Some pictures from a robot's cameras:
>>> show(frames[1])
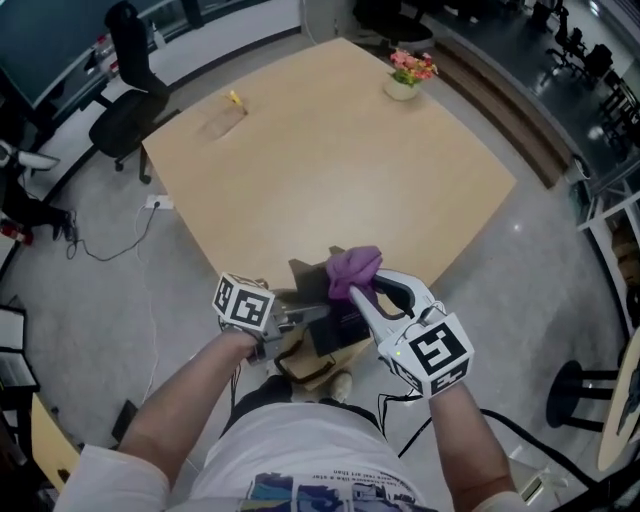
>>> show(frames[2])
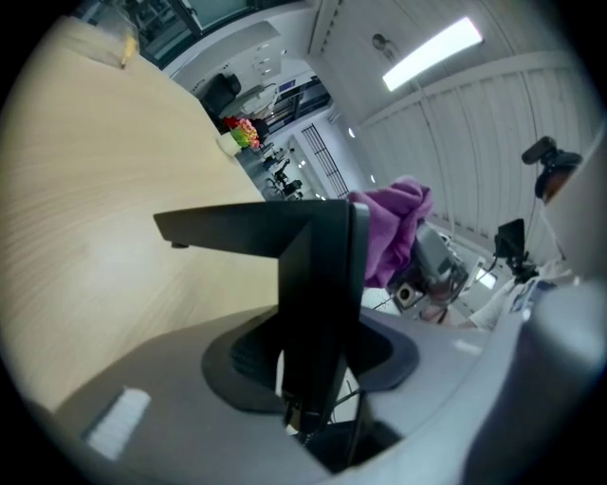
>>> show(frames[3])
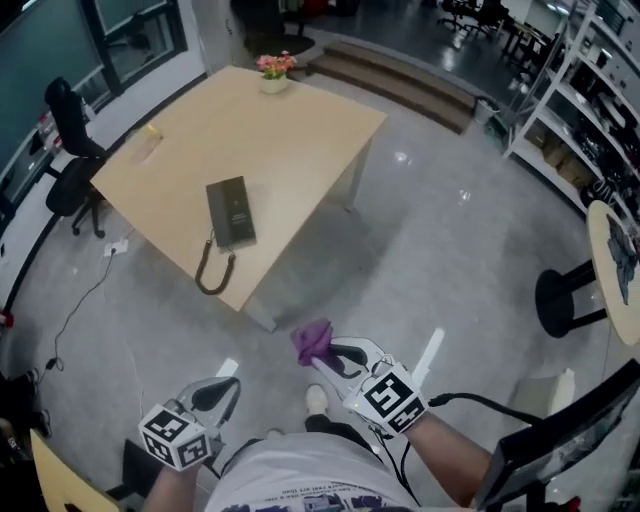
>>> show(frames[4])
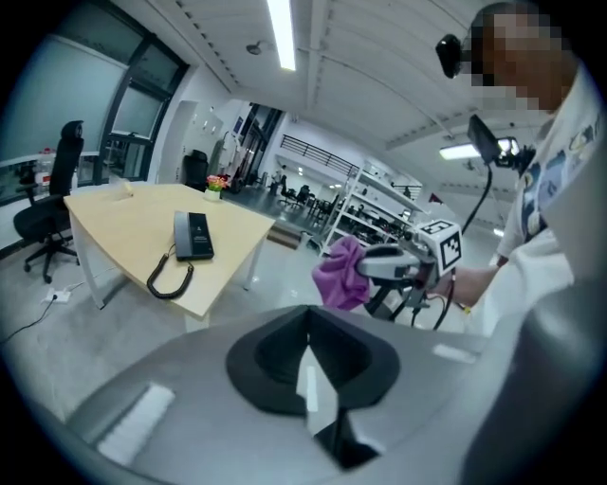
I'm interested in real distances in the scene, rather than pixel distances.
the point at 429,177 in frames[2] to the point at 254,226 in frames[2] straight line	102.3 inches.
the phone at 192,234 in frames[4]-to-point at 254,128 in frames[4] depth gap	145.0 inches.
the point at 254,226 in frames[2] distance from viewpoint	2.8 inches.
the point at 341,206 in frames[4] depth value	101.0 inches.
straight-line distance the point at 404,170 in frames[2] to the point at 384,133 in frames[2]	28.2 inches.
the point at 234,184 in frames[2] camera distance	20.2 inches.
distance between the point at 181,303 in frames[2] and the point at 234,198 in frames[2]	15.4 inches.
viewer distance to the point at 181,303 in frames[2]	5.2 inches.
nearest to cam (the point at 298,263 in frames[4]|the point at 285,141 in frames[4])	The point at 298,263 in frames[4].
